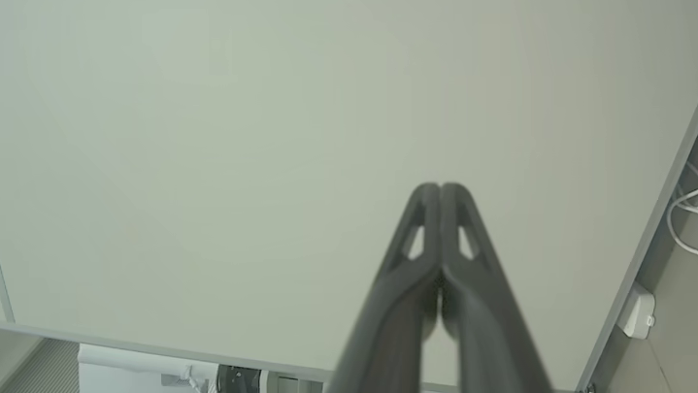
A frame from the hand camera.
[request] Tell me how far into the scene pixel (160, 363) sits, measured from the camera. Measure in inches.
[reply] 43.3 inches
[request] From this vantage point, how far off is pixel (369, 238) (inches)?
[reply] 33.9 inches
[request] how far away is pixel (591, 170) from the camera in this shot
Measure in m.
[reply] 0.727 meters
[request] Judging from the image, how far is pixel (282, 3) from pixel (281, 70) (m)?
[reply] 0.097 meters
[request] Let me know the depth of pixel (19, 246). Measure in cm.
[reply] 98.8 centimeters
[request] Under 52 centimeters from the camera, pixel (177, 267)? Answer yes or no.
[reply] no
